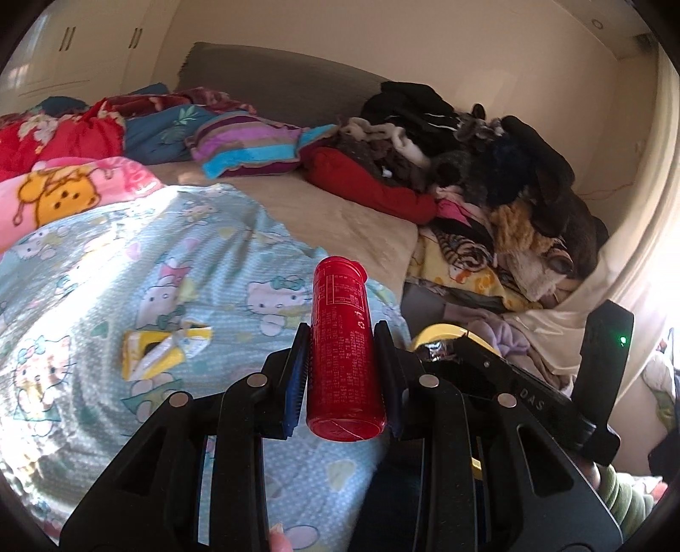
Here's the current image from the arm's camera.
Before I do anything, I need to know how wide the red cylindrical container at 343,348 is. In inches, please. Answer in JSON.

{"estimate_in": 1.0}

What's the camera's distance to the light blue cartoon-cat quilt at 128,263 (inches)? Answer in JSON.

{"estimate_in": 11.1}

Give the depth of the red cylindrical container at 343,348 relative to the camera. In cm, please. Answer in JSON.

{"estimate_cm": 9.9}

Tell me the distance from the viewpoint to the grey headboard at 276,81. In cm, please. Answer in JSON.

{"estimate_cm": 130.3}

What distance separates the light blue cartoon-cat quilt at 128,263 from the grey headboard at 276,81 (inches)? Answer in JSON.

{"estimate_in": 61.8}

